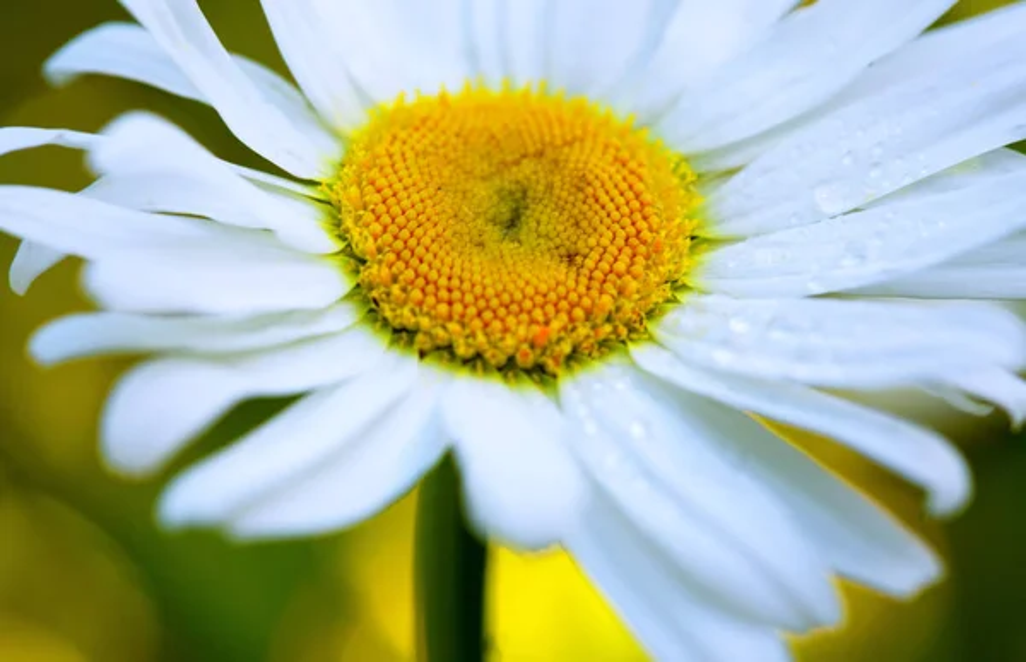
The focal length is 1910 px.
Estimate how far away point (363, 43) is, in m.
0.120
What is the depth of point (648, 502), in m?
0.091
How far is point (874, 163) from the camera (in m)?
0.109
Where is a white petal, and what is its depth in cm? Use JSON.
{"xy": [833, 425], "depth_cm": 9.0}
